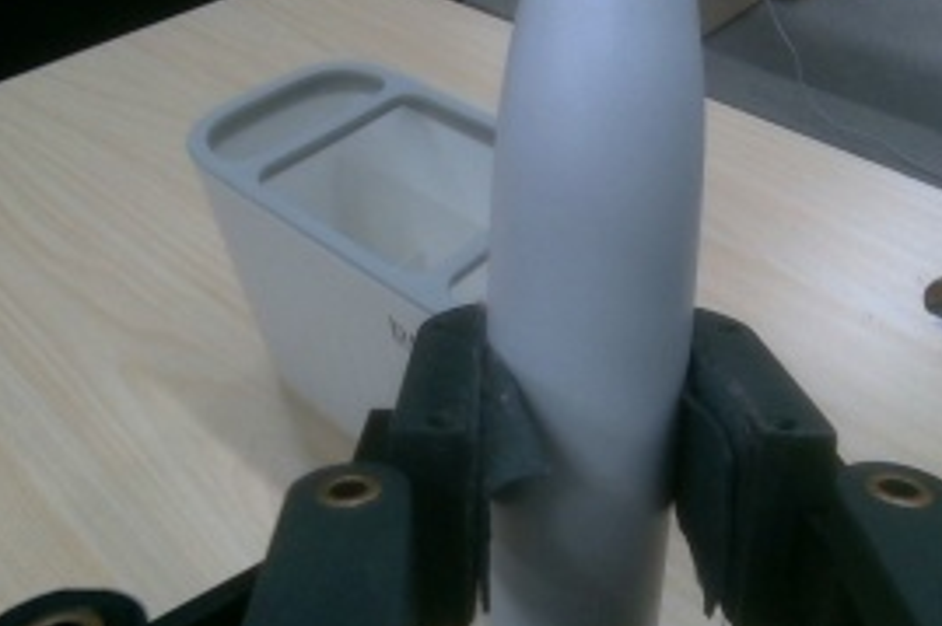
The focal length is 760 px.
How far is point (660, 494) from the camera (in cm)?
9.0
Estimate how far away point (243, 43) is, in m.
0.524
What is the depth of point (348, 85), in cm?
27.3
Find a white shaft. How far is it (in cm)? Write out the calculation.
Location: (597, 183)
Endpoints: (493, 330), (689, 341)
Span in pixels = sqrt((689 - 493)**2 + (341 - 330)**2) = 196 px
Physical span ~ 2.2 cm
Depth = focal length * physical span / span in pixels = 760 * 2.2 / 196 = 8.5 cm
